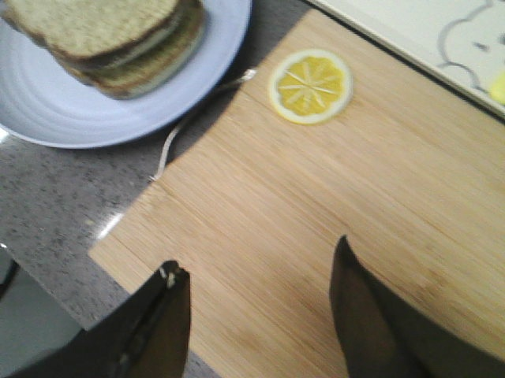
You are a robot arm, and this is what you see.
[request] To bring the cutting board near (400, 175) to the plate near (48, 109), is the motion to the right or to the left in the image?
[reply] left
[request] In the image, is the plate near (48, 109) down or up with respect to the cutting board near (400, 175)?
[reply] up
